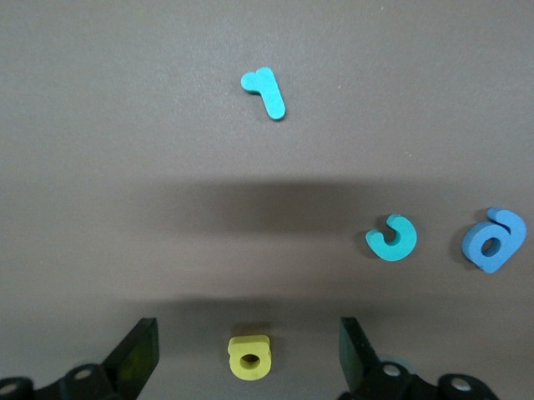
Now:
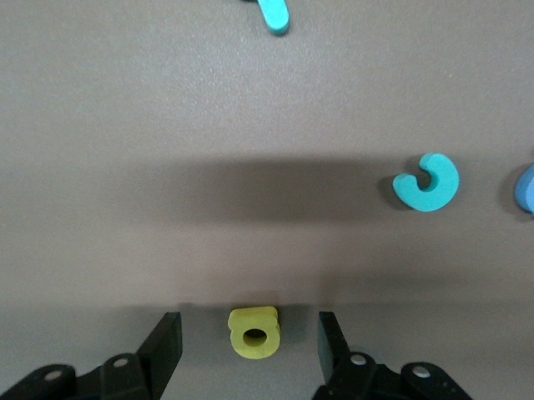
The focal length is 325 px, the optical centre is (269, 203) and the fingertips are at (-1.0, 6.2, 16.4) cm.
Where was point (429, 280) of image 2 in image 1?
[395, 315]
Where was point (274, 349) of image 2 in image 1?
[266, 372]
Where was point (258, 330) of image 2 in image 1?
[253, 355]
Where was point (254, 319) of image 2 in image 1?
[250, 346]
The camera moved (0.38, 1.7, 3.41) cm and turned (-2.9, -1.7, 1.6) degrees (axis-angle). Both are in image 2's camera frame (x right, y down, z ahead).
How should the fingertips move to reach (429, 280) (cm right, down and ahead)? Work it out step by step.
In image 1: (395, 315)
Lens distortion: small
With the camera's turn undone = (395, 315) rotated by (2.9, 1.7, -1.6) degrees = (407, 294)
Shift in x = 407 - 429 = -22 px
Pixels from centre = 407 - 269 = 138 px
Depth = (focal length * move right - pixels from centre * move ahead) / shift = (325 * 0.38 - 138 * 3.41) / (-22) = (123.5 - 470.58) / (-22) = -347.08 / (-22) = 15.8 cm
Right of the camera = (x - centre x) * depth / focal length = (429 - 269) * 15.8 / 325 = 7.8 cm
Down from the camera = (y - centre y) * depth / focal length = (280 - 203) * 15.8 / 325 = 3.7 cm
From the fingertips = (right, down, depth) - fingertips = (7.8, 3.7, 15.8) - (-1.0, 6.2, 16.4) = (8.8, -2.5, -0.6) cm
Between the fingers? no
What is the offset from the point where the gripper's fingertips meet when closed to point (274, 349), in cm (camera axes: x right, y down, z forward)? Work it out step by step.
In image 1: (266, 372)
Lens distortion: small
With the camera's turn undone = (266, 372) rotated by (2.9, 1.7, -1.6) degrees = (280, 352)
Shift in x = 280 - 274 = 6 px, too small to triangulate
Depth: about 15.9 cm
Right of the camera = (x - centre x) * depth / focal length = (274 - 269) * 15.9 / 325 = 0.2 cm
Down from the camera = (y - centre y) * depth / focal length = (349 - 203) * 15.9 / 325 = 7.1 cm
From the fingertips = (right, down, depth) - fingertips = (0.2, 7.1, 15.9) - (-1.0, 6.2, 16.4) = (1.2, 0.9, -0.5) cm
Between the fingers? yes
